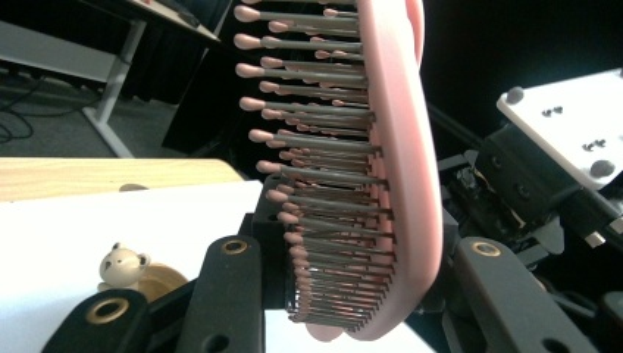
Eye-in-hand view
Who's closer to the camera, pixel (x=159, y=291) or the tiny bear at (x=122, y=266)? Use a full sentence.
Comparing pixel (x=159, y=291) with the tiny bear at (x=122, y=266), the nearer to the camera is the tiny bear at (x=122, y=266).
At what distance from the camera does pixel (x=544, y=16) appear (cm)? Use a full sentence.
Seen from the camera, pixel (x=544, y=16) lies at a depth of 98.7 centimetres.
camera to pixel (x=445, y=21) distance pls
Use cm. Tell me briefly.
The z-distance from the camera to pixel (x=445, y=21) is 114.5 centimetres.
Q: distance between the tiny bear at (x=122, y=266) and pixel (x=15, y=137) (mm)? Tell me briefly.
Straight-line distance, the tiny bear at (x=122, y=266) to pixel (x=15, y=137): 1520 millimetres.
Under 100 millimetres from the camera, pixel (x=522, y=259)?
no
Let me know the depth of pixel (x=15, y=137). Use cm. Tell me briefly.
Pixel (x=15, y=137) has a depth from the camera of 127.2 centimetres.
